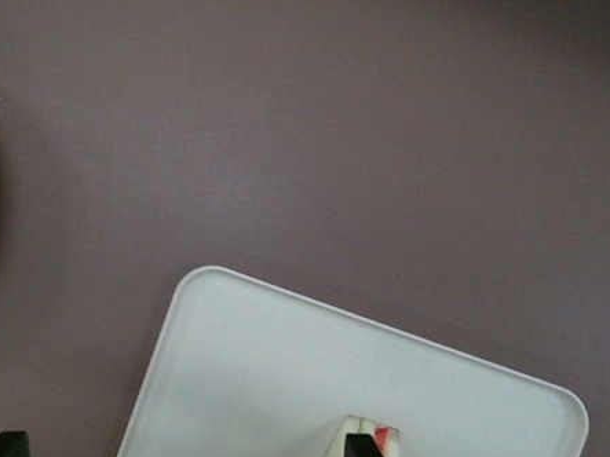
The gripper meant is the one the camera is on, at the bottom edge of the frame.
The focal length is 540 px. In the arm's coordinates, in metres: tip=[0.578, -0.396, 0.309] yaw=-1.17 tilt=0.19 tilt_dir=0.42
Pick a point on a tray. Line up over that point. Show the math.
Tray: pixel (240, 399)
Spot straight below the gripper: (217, 337)
Offset right in the picture ≈ 0.019 m
Offset up in the picture ≈ -0.055 m
Picture right, in the arm's axes = (cos(yaw), sin(yaw)) = (cos(-1.17), sin(-1.17)) = (0.390, -0.921)
Picture up, in the arm's axes = (-sin(yaw), cos(yaw)) = (0.921, 0.390)
Move = offset right × picture right + offset up × picture up = 0.019 × (0.390, -0.921) + (-0.055) × (0.921, 0.390) = (-0.043, -0.039) m
Goal = tip + move = (0.578, -0.396) + (-0.043, -0.039) = (0.535, -0.435) m
Distance to move = √((-0.043)² + (-0.039)²) = 0.058 m
Already lined up (within 0.02 m)? 0.058 ≥ 0.02, so no
